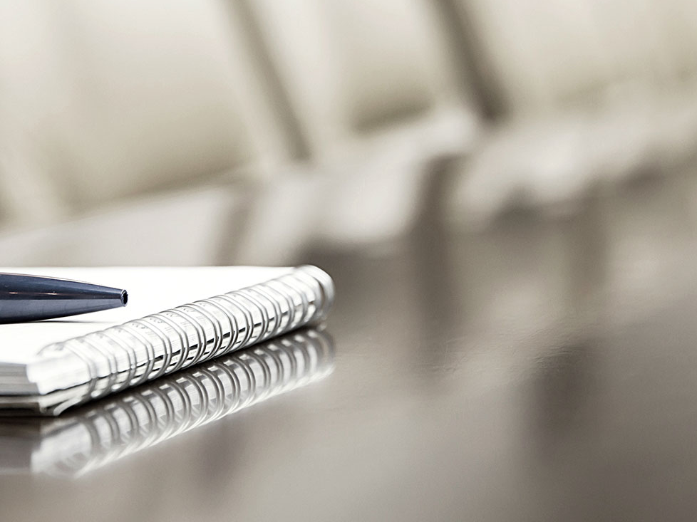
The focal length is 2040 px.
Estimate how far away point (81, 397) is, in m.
0.36
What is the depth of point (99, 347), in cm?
36.1
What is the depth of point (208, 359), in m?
0.40
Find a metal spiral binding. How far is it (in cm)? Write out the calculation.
Position in the image: (197, 332)
Edges: (41, 354), (331, 288)
Apparent span = sqrt((331 - 41)^2 + (354 - 288)^2) = 297 px
Real span ≈ 5.7 cm
Depth = focal length * real span / apparent span = 2040 * 5.7 / 297 = 39.2 cm
